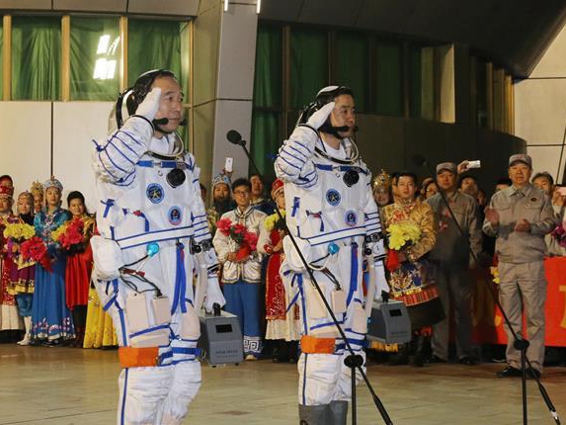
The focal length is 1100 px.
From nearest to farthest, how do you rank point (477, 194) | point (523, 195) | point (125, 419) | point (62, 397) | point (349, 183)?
1. point (125, 419)
2. point (349, 183)
3. point (62, 397)
4. point (523, 195)
5. point (477, 194)

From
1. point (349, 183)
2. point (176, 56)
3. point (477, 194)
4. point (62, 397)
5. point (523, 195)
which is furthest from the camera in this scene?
point (176, 56)

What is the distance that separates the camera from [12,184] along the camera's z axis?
17937 millimetres

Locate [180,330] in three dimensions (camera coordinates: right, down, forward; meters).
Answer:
(-0.57, 0.66, 6.14)

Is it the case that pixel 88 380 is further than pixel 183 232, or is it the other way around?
pixel 88 380

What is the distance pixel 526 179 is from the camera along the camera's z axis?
12.3 meters

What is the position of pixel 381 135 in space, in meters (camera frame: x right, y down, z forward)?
(1.86, -1.44, 20.77)

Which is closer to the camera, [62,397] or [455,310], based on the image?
[62,397]

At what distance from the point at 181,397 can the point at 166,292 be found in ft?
1.93

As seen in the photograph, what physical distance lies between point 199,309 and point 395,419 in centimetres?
324

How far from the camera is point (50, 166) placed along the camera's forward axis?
753 inches

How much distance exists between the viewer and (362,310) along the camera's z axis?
7.29m

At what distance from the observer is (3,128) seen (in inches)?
751

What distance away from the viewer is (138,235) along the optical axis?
6.08 meters

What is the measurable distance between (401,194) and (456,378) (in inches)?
98.5

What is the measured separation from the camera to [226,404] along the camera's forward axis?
9951 millimetres

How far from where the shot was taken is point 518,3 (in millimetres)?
22978

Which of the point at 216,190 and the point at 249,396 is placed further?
the point at 216,190

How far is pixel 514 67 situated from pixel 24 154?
1151 cm

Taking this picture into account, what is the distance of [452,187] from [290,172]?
7.46m

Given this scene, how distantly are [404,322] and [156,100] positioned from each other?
2.38 metres

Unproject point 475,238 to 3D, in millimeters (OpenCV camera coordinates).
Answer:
(2464, 335, 14137)

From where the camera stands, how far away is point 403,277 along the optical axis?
43.9 ft
